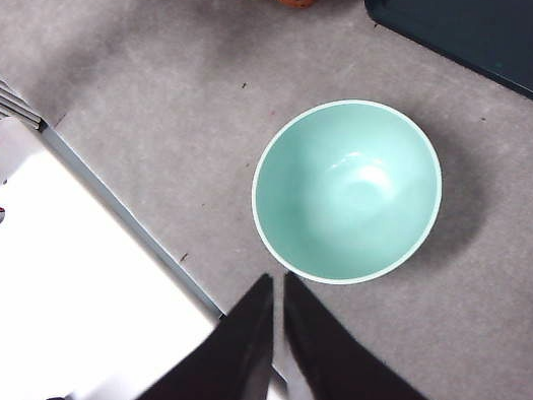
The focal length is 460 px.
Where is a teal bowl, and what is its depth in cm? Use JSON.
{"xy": [347, 180], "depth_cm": 33.8}
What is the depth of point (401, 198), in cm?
31.3
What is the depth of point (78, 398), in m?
0.364
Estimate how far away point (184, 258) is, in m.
0.373
